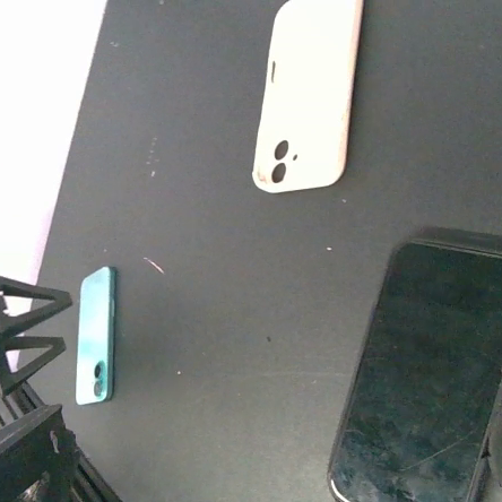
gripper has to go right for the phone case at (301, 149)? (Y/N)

Y

